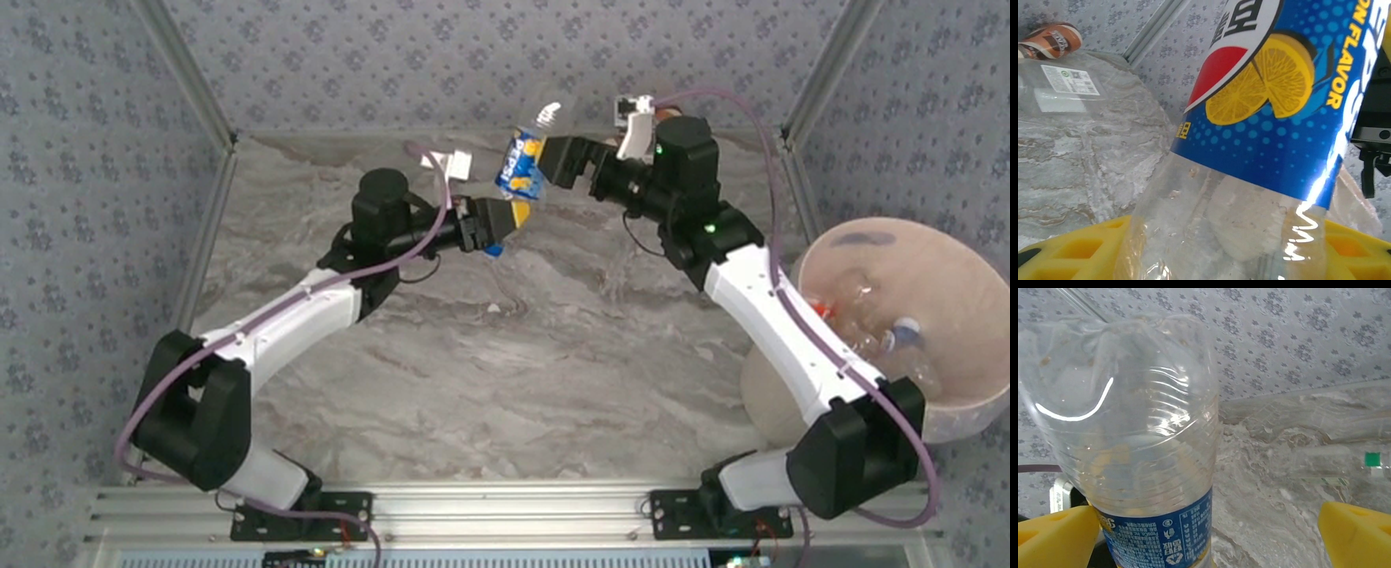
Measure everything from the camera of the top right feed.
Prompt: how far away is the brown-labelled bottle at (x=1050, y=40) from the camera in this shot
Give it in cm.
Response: It's roughly 42.8cm from the lens.

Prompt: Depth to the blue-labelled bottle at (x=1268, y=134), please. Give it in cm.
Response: 6.4cm.

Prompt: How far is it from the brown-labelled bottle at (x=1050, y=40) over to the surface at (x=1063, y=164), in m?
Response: It comes to 0.249m.

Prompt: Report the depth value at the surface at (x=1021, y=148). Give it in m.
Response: That's 0.327m.

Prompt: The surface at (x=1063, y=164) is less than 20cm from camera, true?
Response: no

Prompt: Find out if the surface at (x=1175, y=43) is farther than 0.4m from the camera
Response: yes

